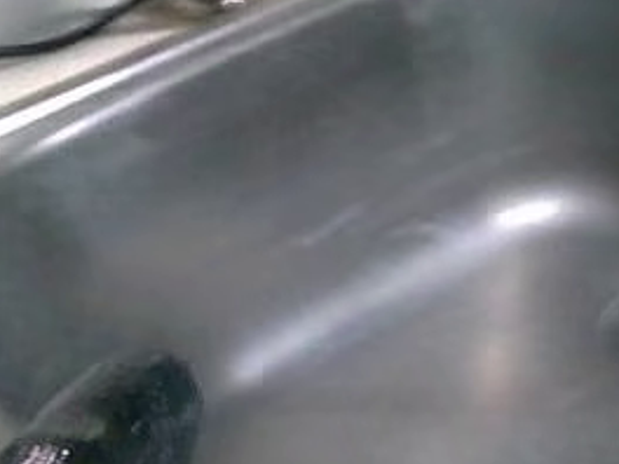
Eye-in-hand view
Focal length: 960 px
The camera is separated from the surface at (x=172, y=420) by 97 millimeters.
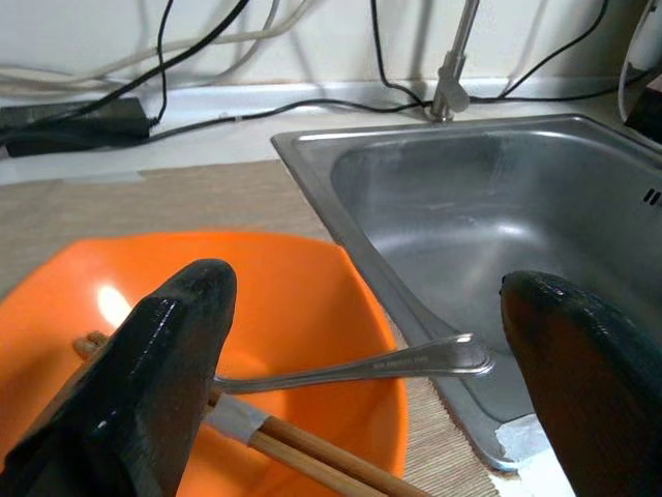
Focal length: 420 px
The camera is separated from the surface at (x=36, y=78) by 424 millimeters.
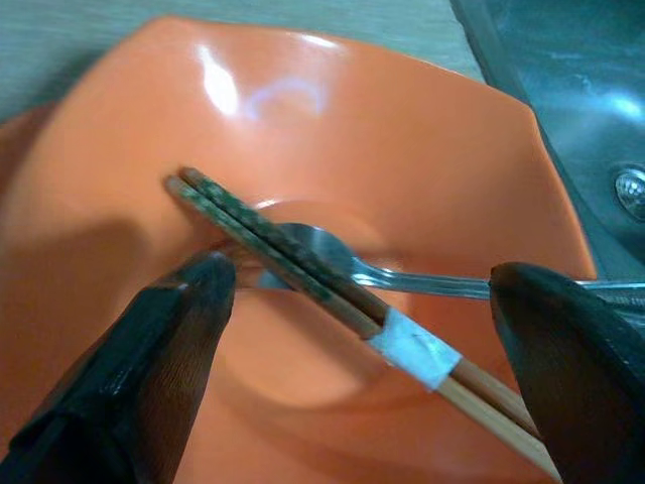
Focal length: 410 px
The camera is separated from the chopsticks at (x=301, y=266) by 143 millimeters.
